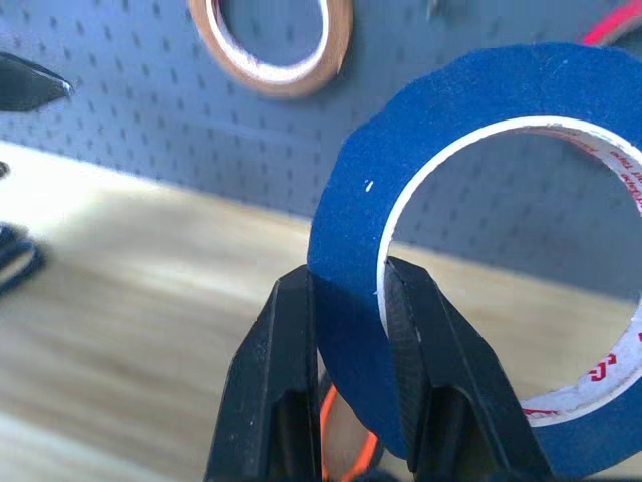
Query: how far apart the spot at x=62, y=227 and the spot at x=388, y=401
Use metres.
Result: Straight line: 0.382 m.
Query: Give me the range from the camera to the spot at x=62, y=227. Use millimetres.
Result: Looks like 372 mm.
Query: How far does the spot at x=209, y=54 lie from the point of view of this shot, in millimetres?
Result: It's 308 mm away.
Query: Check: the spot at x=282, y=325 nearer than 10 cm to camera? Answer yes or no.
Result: yes
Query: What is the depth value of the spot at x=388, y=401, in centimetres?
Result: Around 9.6 cm.
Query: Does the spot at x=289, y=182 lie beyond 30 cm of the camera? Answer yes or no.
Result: yes
